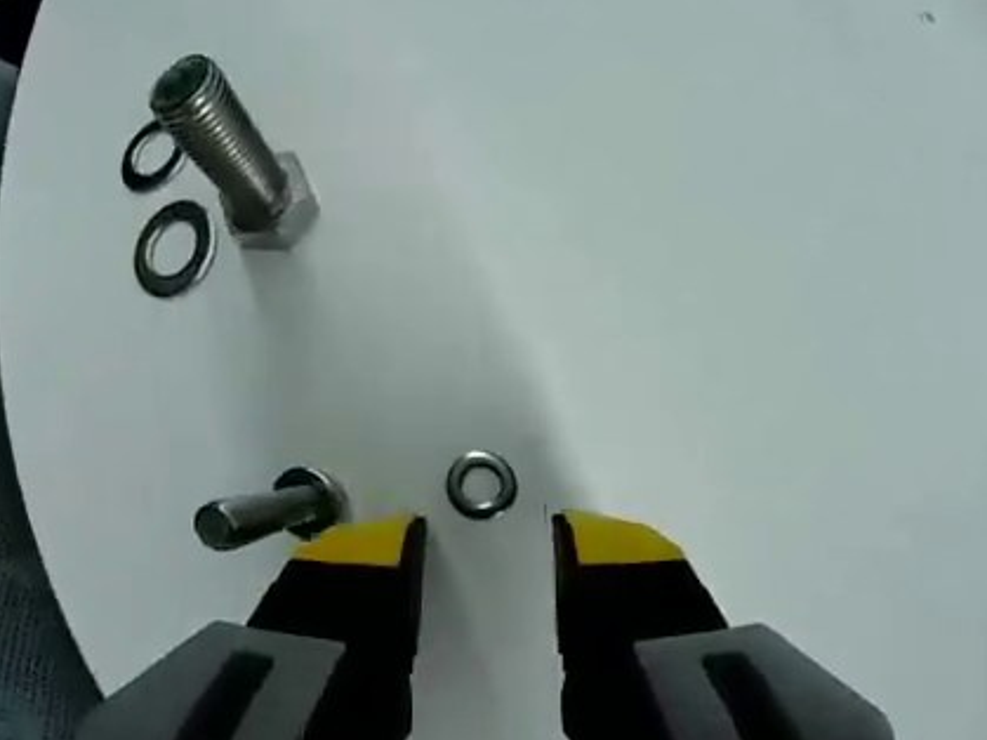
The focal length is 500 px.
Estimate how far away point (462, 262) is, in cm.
15.0
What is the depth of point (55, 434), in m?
0.135
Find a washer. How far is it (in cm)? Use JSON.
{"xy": [481, 486], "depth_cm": 13.1}
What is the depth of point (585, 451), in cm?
13.4
